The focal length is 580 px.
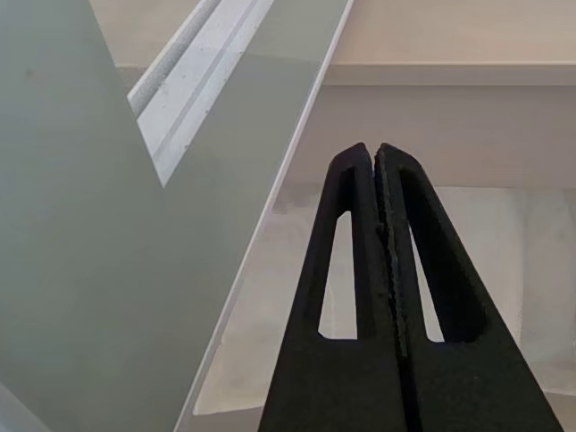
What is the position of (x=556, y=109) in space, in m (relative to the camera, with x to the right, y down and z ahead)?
(0.152, -0.061, 0.316)

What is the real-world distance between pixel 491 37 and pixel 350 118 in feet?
0.300

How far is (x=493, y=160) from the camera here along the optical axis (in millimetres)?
356

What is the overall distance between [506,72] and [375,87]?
71mm

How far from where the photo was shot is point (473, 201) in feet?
1.667

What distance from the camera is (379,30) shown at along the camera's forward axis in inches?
12.93

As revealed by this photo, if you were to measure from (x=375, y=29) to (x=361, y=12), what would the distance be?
2.0cm

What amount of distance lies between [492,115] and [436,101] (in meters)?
0.035

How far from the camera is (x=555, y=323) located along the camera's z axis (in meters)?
0.642

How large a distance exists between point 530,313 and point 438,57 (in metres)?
0.400

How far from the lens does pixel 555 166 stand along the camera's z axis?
0.353 m

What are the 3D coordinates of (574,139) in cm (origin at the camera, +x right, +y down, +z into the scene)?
(17.1, -4.6, 33.3)

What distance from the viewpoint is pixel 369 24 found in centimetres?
33.3

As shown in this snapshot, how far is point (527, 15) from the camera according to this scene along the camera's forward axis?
326 mm

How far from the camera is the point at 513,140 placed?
0.339 metres

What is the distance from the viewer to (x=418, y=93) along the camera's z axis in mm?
322

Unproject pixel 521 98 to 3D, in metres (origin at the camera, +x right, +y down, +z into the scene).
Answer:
(0.130, -0.066, 0.314)
